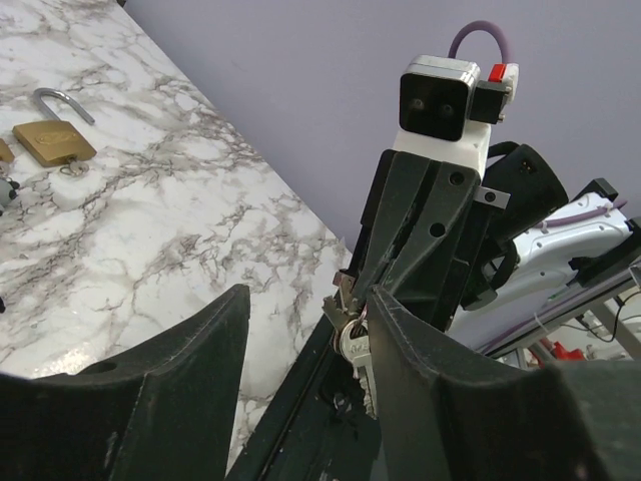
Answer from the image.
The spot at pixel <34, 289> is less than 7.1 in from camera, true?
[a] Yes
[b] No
b

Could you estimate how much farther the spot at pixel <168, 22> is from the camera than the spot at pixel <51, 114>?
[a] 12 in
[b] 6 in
a

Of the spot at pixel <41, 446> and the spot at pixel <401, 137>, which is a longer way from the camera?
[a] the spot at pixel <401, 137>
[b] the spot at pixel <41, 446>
a

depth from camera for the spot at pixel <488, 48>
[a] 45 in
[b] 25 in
b

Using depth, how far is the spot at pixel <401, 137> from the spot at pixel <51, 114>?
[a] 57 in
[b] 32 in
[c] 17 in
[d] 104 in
c

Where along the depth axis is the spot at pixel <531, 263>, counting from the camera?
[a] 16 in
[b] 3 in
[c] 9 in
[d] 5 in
a

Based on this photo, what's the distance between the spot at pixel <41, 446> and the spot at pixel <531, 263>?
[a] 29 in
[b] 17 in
b

